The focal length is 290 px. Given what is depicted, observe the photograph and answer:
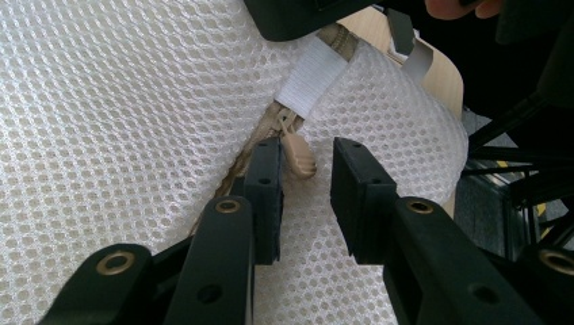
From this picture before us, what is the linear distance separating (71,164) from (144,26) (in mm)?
60

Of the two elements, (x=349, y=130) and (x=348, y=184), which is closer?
(x=348, y=184)

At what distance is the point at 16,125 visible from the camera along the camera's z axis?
10.4cm

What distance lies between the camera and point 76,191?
10.4 cm

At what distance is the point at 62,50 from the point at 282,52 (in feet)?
0.28

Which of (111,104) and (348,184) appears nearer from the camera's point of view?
(348,184)

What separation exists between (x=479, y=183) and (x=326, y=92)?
125.1cm

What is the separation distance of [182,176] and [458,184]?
1202 mm

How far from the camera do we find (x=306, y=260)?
0.12 meters

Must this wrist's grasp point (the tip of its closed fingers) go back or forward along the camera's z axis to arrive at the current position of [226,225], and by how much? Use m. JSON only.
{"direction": "back", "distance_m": 0.049}

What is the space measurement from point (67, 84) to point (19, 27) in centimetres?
2.9

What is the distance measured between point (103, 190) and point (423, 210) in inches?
4.17

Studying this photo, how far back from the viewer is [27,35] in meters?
0.11

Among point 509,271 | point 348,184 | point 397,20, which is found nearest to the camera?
point 509,271

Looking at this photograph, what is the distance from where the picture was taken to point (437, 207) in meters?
0.07

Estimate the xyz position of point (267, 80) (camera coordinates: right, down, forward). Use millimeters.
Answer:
(-8, -34, 122)

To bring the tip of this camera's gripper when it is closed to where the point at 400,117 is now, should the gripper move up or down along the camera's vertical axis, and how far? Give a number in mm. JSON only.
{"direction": "up", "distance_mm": 27}

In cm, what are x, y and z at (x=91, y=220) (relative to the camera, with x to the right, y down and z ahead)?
(-6.9, 2.1, 10.3)

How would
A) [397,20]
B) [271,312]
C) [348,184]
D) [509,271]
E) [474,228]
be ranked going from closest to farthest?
[509,271] → [348,184] → [271,312] → [397,20] → [474,228]

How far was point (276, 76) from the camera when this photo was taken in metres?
0.12

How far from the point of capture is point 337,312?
0.12 meters

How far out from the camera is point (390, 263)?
0.07 meters

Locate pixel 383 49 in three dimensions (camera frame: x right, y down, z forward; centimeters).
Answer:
(7.0, -8.0, 20.9)

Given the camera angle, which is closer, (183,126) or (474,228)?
(183,126)

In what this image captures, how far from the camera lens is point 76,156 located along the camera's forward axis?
10.7cm

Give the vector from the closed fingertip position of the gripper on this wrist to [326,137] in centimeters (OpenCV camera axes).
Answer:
(0.7, -1.7, 1.3)

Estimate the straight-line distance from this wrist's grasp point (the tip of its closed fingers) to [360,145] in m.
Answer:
0.02
